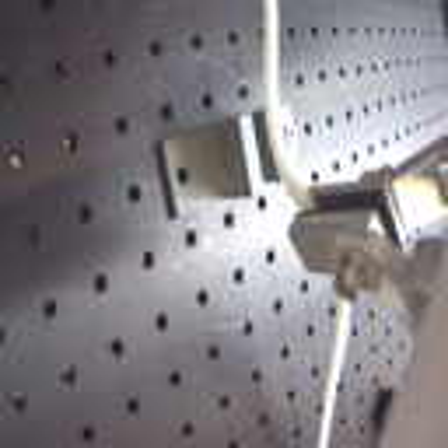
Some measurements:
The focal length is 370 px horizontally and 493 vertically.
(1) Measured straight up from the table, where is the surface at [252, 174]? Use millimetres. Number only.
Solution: 29
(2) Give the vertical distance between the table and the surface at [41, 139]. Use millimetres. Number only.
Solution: 0
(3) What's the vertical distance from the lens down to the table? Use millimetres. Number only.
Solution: 160
